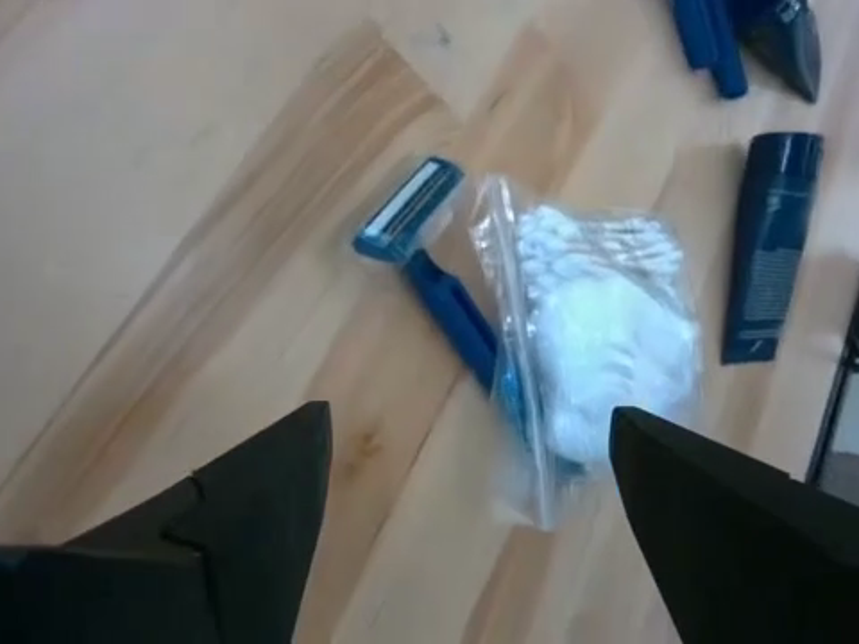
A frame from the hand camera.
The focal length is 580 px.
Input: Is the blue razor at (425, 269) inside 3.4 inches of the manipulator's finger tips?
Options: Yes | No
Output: Yes
